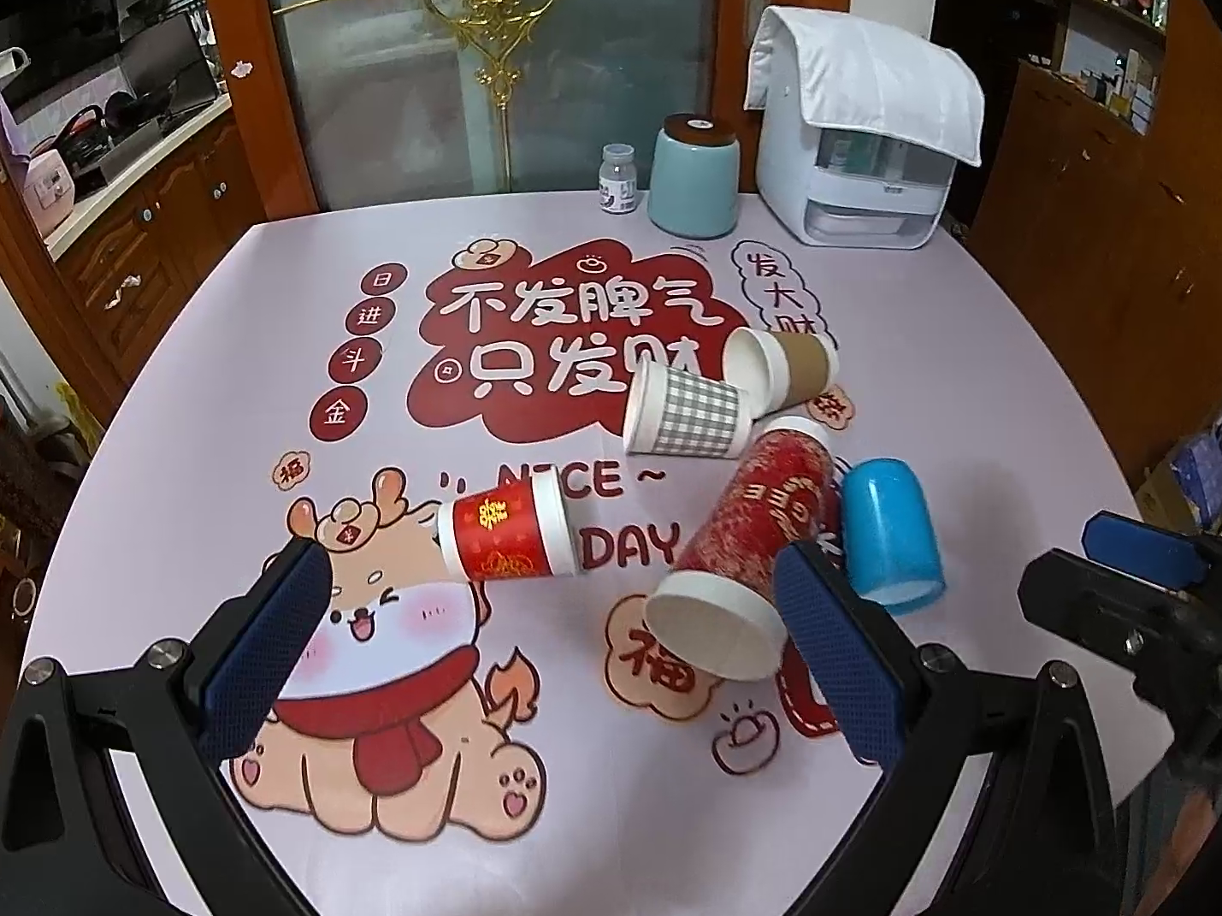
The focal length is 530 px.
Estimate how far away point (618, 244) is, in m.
0.614
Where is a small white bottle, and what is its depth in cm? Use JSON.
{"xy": [618, 179], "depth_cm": 63.0}
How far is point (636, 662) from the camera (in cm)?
29.6
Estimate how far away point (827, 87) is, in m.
0.431
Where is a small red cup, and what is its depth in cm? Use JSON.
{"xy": [507, 531], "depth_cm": 30.2}
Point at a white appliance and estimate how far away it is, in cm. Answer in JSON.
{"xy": [865, 191], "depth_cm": 52.4}
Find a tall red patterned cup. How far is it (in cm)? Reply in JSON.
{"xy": [746, 549], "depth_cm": 26.0}
